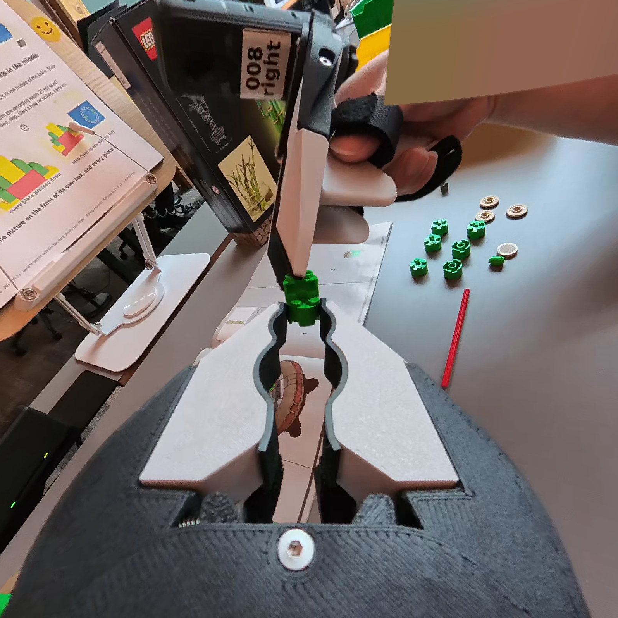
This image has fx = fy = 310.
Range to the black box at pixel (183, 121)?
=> 35.5 cm
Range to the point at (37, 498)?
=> 32.7 cm
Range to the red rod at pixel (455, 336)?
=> 24.7 cm
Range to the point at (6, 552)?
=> 28.4 cm
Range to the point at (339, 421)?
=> 7.5 cm
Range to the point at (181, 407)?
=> 7.9 cm
